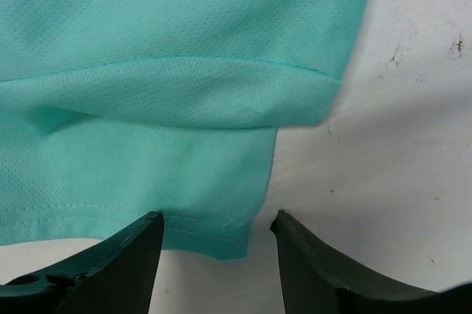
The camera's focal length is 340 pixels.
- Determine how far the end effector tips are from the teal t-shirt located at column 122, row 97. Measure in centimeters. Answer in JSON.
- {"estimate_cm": 6.5}
